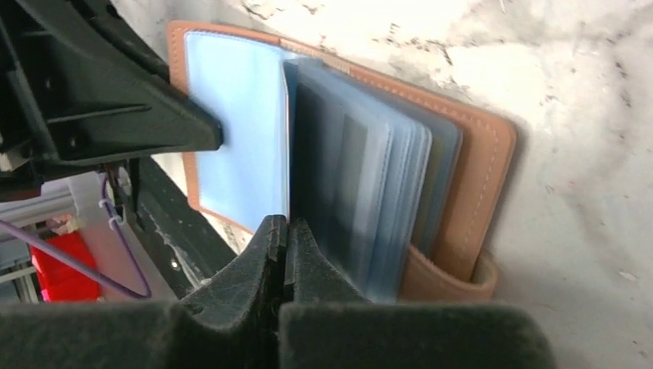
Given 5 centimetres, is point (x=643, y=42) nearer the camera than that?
No
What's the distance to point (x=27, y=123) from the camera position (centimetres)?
About 19.8 centimetres
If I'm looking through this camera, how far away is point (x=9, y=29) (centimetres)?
About 17.2 centimetres
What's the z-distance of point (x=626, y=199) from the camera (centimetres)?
About 9.9 centimetres
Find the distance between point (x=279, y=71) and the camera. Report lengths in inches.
About 6.4 inches
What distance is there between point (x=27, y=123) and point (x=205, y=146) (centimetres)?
About 8.7 centimetres
